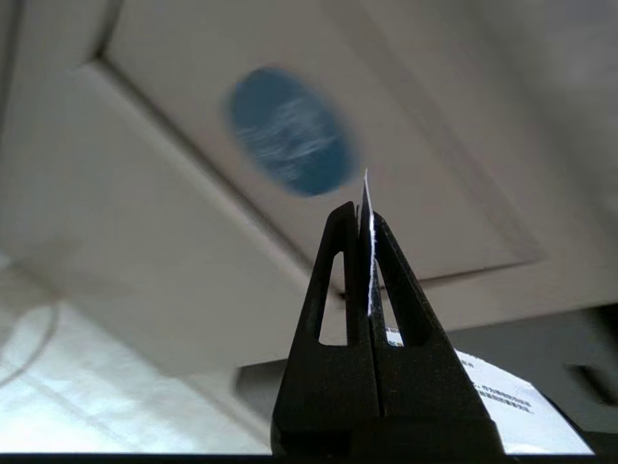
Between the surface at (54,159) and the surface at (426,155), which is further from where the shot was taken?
The surface at (54,159)
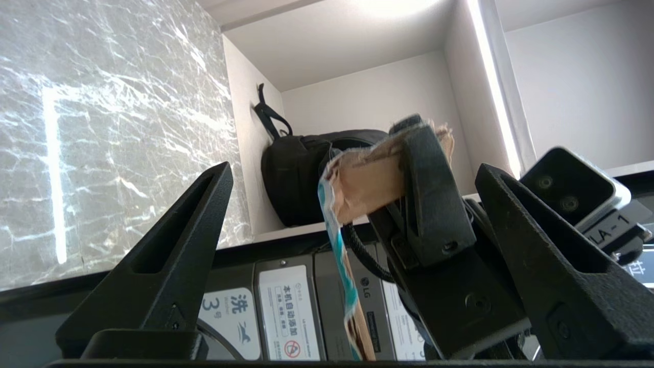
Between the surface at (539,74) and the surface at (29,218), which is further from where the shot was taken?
The surface at (539,74)
